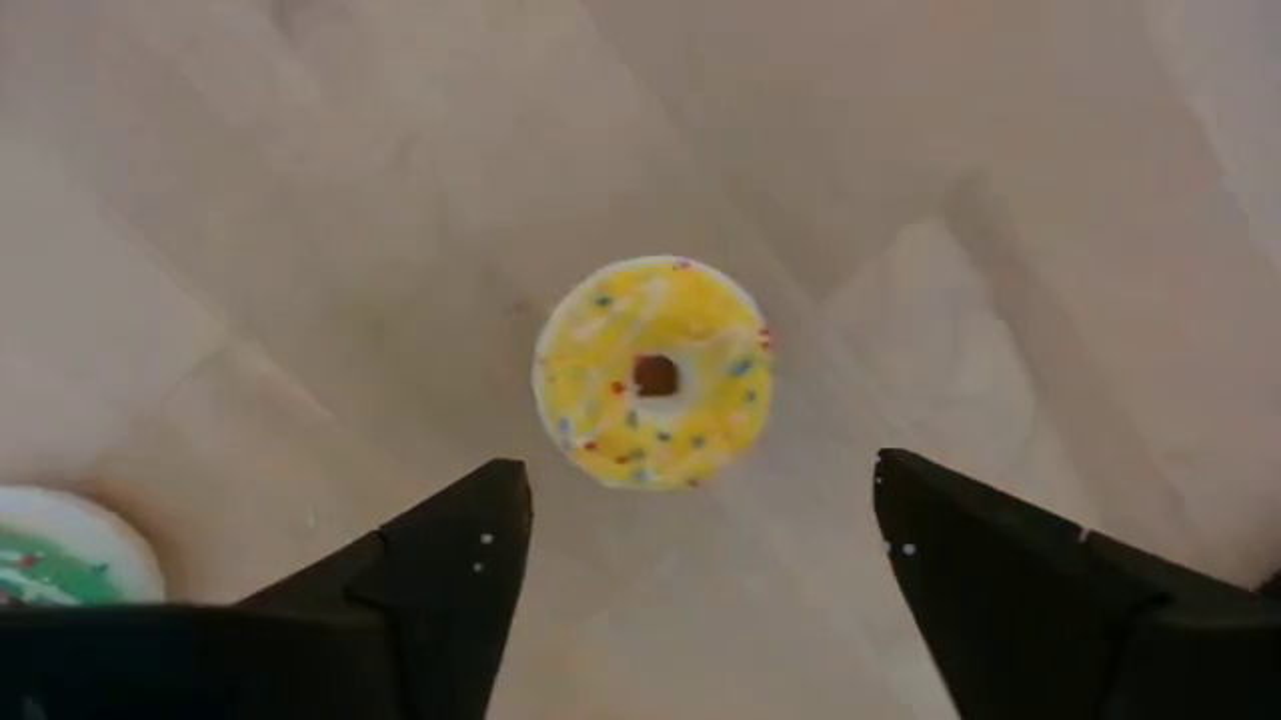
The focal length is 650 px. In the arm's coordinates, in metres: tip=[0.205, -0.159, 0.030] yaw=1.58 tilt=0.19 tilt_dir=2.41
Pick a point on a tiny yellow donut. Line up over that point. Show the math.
Tiny yellow donut: pixel (655, 375)
Going straight down, the gripper lands at: (682, 436)
Error right in the picture ~ -0.005 m
Error up in the picture ~ 0.012 m
Picture right, in the arm's axes = (cos(yaw), sin(yaw)) = (cos(1.58), sin(1.58)) = (-0.009, 1.000)
Picture up, in the arm's axes = (-sin(yaw), cos(yaw)) = (-1.000, -0.009)
Move = error right * picture right + error up * picture up = -0.005 * (-0.009, 1.000) + 0.012 * (-1.000, -0.009) = (-0.012, -0.005) m
Target = tip + move = (0.205, -0.159) + (-0.012, -0.005) = (0.193, -0.164) m
Length of the move = sqrt((-0.012)**2 + (-0.005)**2) = 0.013 m
Already lined up (within 0.02 m)? 0.013 < 0.02, so yes
